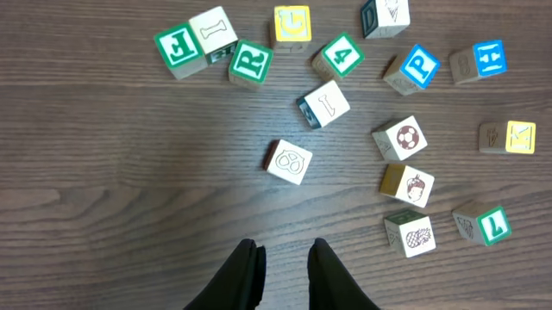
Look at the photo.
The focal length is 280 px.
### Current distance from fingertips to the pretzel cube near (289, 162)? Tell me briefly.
Estimated at 0.138 m.

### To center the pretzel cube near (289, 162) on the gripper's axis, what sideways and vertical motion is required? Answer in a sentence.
It's 0.011 m to the right and 0.034 m down in the gripper's frame.

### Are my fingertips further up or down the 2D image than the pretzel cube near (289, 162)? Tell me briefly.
In the 2D image, the fingertips appear further down.

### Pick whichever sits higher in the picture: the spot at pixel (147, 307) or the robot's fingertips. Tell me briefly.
The robot's fingertips are higher in the picture.

